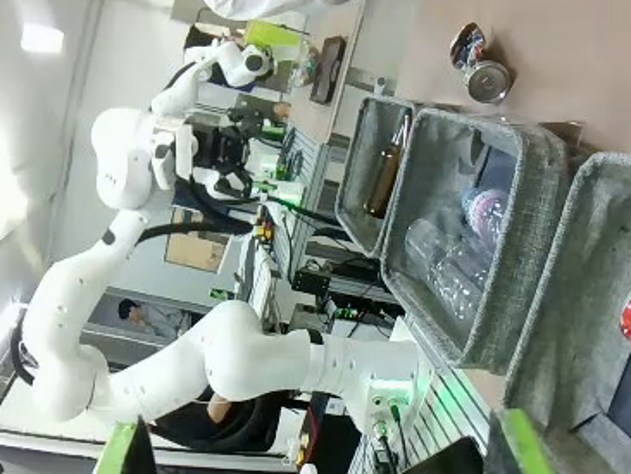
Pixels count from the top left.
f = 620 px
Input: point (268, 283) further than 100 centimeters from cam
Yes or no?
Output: yes
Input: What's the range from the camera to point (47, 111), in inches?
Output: Maybe 181.3 inches.
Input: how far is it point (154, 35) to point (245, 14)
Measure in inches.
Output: 182.5 inches
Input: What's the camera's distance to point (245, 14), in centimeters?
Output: Roughly 125.5 centimeters.
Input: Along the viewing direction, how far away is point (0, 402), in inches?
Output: 154.4 inches from the camera.
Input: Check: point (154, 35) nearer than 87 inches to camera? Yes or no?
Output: no
